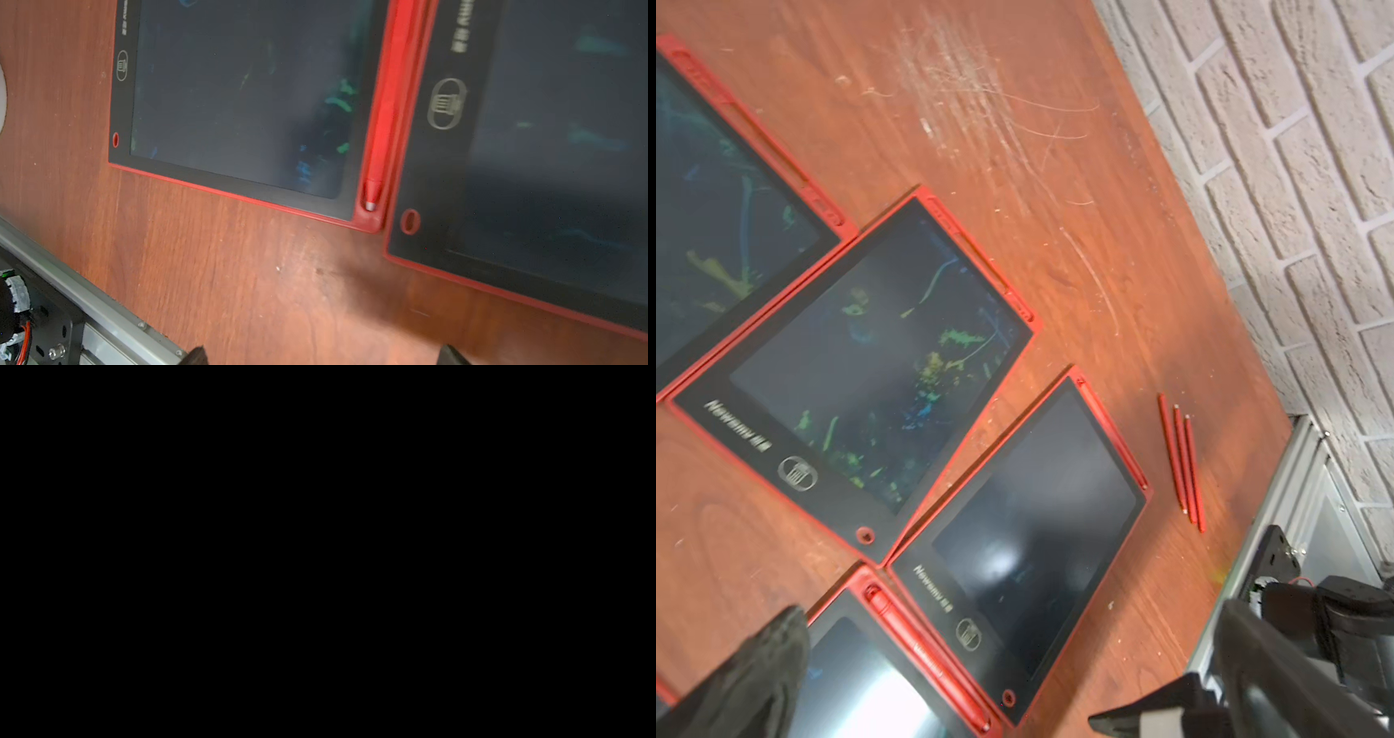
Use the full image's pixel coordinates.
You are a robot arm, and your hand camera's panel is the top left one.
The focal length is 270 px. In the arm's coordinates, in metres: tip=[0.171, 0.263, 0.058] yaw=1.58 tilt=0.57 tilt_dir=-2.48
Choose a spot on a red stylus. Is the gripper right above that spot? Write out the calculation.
Red stylus: pixel (389, 100)
Spot straight below the gripper: (362, 311)
Error right in the image ≈ 0.014 m
Error up in the image ≈ 0.099 m
Image right, in the arm's axes = (cos(yaw), sin(yaw)) = (cos(1.58), sin(1.58)) = (-0.009, 1.000)
Image up, in the arm's axes = (-sin(yaw), cos(yaw)) = (-1.000, -0.009)
Move = error right * image right + error up * image up = 0.014 * (-0.009, 1.000) + 0.099 * (-1.000, -0.009) = (-0.099, 0.013) m
Goal = tip + move = (0.171, 0.263) + (-0.099, 0.013) = (0.072, 0.276) m
Distance to move = sqrt((-0.099)^2 + 0.013^2) = 0.100 m
Lined up (within 0.02 m)? 0.100 >= 0.02, so no
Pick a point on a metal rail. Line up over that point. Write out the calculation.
Metal rail: pixel (119, 348)
Spot straight below the gripper: (362, 311)
Error right in the image ≈ -0.209 m
Error up in the image ≈ -0.061 m
Image right, in the arm's axes = (cos(yaw), sin(yaw)) = (cos(1.58), sin(1.58)) = (-0.009, 1.000)
Image up, in the arm's axes = (-sin(yaw), cos(yaw)) = (-1.000, -0.009)
Move = error right * image right + error up * image up = -0.209 * (-0.009, 1.000) + (-0.061) * (-1.000, -0.009) = (0.063, -0.208) m
Goal = tip + move = (0.171, 0.263) + (0.063, -0.208) = (0.234, 0.055) m
Distance to move = sqrt(0.063^2 + (-0.208)^2) = 0.217 m
Lined up before moving (within 0.02 m)? 0.217 >= 0.02, so no
